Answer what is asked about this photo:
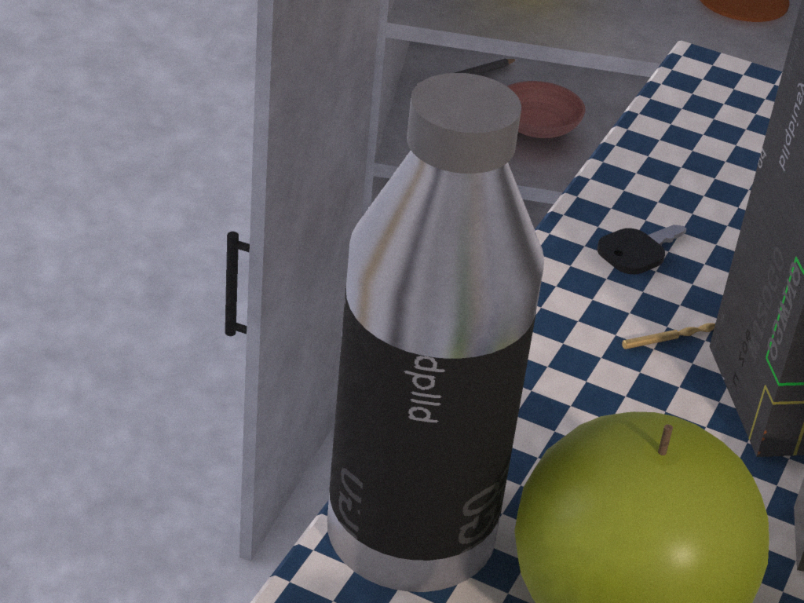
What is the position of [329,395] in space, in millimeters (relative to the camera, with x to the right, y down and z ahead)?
(-84, 108, 1896)

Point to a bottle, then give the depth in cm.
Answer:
(435,345), 46.2 cm

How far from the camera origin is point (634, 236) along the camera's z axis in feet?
2.237

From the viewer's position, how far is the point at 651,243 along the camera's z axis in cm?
67.9

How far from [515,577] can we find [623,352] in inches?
4.94

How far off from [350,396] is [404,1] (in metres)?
1.247

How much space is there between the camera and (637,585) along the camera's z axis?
0.469 metres

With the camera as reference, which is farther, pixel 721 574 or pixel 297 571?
pixel 297 571

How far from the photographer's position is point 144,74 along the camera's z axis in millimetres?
2530

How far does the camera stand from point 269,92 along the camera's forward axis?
140.8 centimetres

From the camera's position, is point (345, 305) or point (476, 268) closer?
point (476, 268)

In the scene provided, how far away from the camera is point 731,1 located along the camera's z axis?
1.745 metres

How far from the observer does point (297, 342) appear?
67.22 inches

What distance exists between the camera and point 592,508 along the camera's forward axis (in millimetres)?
475

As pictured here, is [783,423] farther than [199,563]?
No

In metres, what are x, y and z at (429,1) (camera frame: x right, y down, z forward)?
(0.029, -0.308, 1.696)

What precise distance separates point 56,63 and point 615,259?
1.997m

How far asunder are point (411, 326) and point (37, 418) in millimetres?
1535
